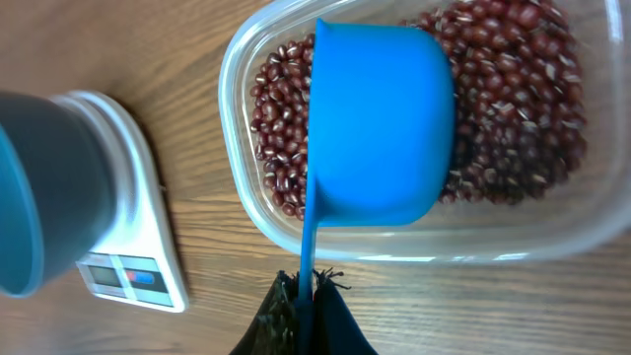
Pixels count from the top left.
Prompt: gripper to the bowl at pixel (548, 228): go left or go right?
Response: Right.

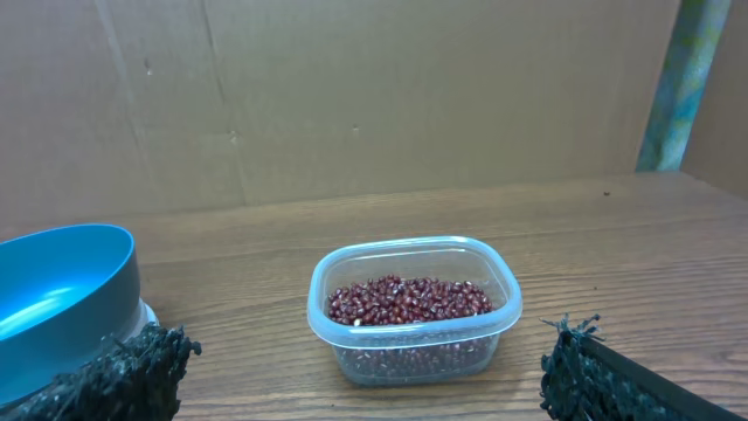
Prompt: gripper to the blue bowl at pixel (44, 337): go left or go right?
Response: Left.

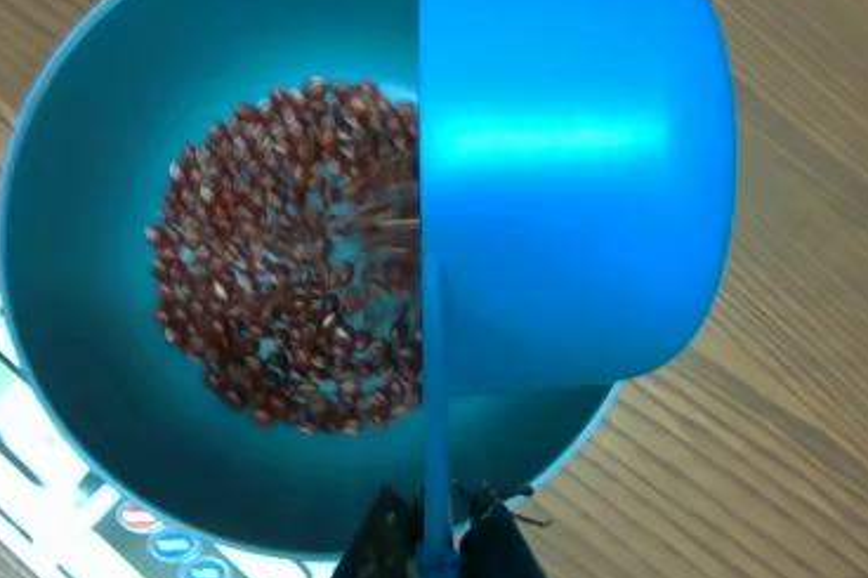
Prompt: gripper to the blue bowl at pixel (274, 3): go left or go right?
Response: Left.

